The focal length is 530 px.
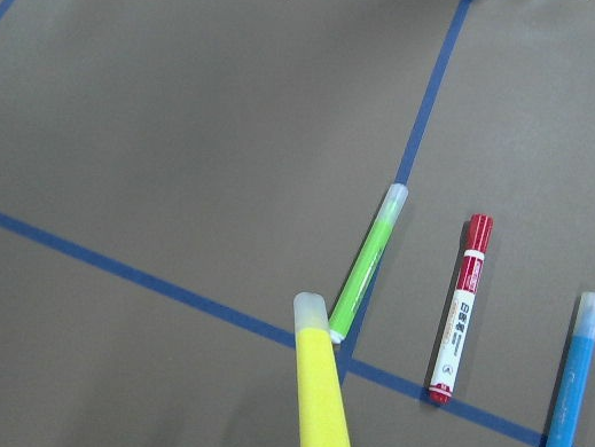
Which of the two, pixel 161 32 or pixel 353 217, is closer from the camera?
pixel 353 217

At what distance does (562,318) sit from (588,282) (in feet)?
0.125

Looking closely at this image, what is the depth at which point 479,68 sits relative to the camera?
0.481 metres

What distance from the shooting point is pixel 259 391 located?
0.384m

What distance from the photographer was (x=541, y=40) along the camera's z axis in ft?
1.616

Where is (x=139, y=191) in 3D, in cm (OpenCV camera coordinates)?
(-12.8, -2.6, 43.0)

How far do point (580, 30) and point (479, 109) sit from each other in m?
0.138

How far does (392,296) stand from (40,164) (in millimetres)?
304

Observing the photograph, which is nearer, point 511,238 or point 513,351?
point 513,351

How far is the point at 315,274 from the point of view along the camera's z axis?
413 mm

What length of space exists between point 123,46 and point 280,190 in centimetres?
20.0

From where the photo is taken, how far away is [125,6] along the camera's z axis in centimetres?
49.1

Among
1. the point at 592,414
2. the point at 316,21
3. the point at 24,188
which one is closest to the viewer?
the point at 592,414

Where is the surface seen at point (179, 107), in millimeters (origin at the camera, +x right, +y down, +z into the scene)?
(-102, -101, 458)

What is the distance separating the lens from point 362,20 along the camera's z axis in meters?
0.494

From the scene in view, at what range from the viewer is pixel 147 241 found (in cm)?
41.7

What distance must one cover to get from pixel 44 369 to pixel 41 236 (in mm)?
101

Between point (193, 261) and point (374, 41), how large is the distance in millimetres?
260

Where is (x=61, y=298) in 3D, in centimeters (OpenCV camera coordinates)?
(-17.7, 5.6, 40.0)

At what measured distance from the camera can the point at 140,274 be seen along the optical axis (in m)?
0.408

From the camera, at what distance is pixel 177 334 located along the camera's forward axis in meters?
0.395

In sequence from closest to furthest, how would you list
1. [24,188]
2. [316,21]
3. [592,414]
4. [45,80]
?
[592,414], [24,188], [45,80], [316,21]
